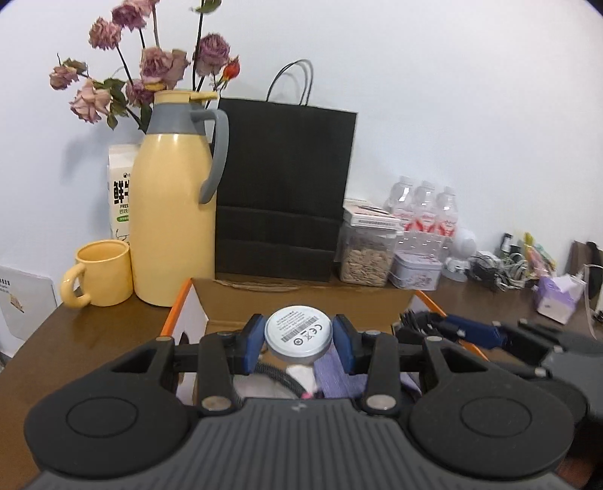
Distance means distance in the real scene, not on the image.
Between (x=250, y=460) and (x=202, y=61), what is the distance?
1.532 ft

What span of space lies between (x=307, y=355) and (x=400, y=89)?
630mm

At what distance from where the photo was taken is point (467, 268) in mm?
675

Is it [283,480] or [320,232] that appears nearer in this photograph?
[283,480]

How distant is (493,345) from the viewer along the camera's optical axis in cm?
15.8

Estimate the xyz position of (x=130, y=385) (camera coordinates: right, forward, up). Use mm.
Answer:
(-44, 58, -35)

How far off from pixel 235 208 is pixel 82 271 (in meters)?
0.290

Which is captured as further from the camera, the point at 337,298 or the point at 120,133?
the point at 120,133

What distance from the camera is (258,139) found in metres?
0.469

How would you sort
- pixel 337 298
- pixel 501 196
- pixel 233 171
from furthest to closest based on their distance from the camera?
pixel 501 196 → pixel 233 171 → pixel 337 298

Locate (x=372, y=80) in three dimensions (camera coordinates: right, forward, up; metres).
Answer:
(0.162, 0.531, 0.383)

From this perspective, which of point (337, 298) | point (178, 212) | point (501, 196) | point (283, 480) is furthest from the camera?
point (501, 196)

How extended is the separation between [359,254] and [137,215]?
39.3 cm

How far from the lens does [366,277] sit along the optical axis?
1.802 ft

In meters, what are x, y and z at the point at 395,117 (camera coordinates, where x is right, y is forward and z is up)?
(0.219, 0.565, 0.307)

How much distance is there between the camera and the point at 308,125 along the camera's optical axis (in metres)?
0.462

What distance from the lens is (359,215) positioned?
1.559 ft

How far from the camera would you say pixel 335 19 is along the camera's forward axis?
47.0cm

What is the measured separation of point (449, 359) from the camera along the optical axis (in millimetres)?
84

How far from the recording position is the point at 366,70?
52.2 centimetres

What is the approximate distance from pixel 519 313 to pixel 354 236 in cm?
44.8

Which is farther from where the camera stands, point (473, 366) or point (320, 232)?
point (320, 232)

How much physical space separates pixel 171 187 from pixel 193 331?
0.611ft
